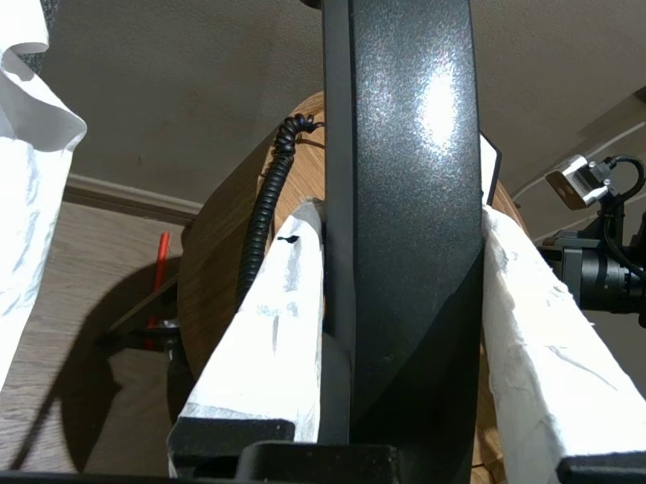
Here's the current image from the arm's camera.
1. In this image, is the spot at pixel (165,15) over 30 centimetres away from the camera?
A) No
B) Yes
B
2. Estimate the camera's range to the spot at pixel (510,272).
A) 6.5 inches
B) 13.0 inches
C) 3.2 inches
C
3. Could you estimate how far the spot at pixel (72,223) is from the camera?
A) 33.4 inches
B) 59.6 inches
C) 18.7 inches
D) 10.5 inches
A
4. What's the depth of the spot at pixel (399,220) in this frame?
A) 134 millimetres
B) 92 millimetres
B
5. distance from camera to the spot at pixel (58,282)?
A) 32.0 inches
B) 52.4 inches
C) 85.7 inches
A
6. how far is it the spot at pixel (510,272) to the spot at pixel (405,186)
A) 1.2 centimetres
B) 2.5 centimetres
B
